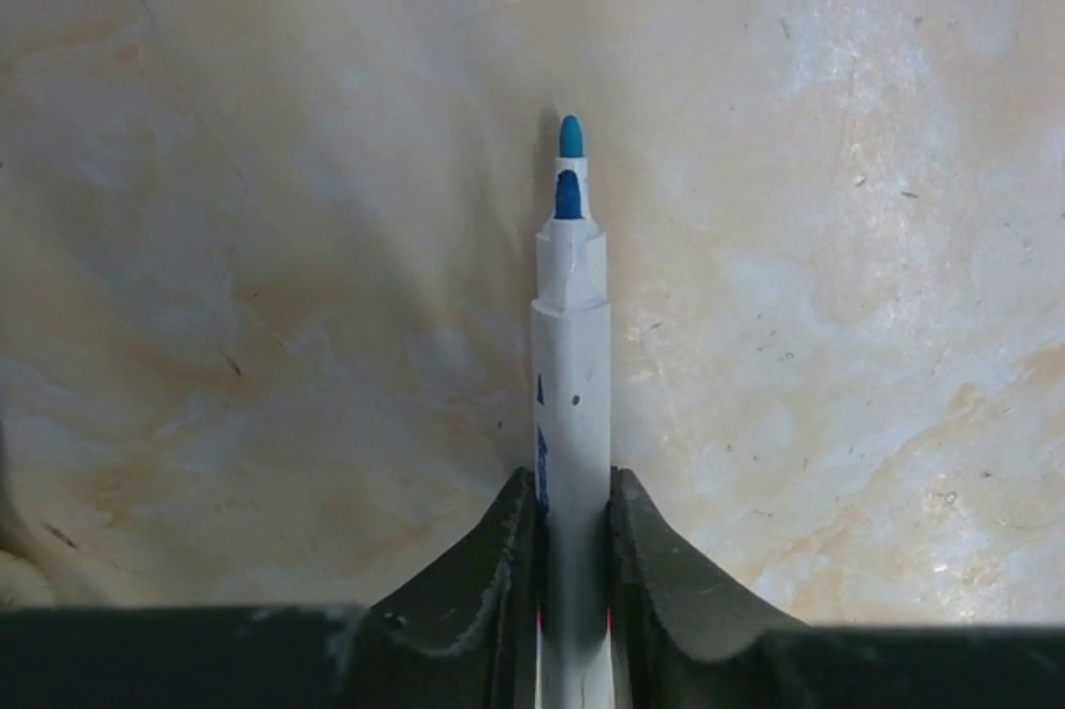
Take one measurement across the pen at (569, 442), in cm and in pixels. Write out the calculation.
Physical size: about 1.2 cm
Endpoints: (537, 442), (609, 442)
Apparent size = 609 - 537 = 72 px
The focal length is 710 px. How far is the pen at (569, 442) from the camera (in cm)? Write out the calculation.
Depth = focal length * physical size / apparent size = 710 * 1.2 / 72 = 11.8 cm
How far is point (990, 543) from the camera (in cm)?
17.1
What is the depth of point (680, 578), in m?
0.089
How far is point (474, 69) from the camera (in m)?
0.119
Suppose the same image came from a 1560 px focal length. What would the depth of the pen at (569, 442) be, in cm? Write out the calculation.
Depth = focal length * physical size / apparent size = 1560 * 1.2 / 72 = 26.0 cm
